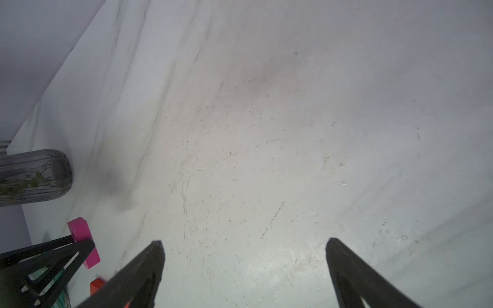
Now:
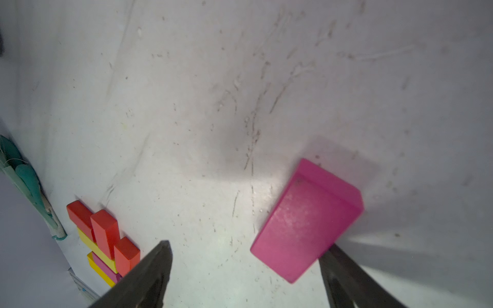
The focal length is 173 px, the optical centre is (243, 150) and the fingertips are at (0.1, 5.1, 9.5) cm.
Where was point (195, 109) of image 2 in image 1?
[164, 194]
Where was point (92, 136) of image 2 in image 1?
[117, 222]
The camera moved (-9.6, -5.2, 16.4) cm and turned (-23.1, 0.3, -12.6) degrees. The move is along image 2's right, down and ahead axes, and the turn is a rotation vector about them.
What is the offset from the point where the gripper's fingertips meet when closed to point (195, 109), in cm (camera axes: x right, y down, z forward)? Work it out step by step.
Same point in image 1: (164, 194)
Lens distortion: small
With the camera's turn undone = (164, 194) rotated by (23.1, -0.3, 12.6) degrees = (163, 105)
Shift in x = 163 - 195 = -32 px
Pixels from centre = 163 - 243 = -80 px
Depth = (focal length * move right - pixels from centre * move ahead) / shift = (173 * (-9.6) - (-80) * 16.4) / (-32) = (-1660.8 - (-1312)) / (-32) = -348.8 / (-32) = 10.9 cm
Right of the camera ~ -3.0 cm
Down from the camera ~ -2.4 cm
Offset = (right, down, depth) - fingertips = (-3.0, -2.4, 10.9) - (0.1, 5.1, 9.5) = (-3.1, -7.5, 1.4) cm
Between the fingers? no
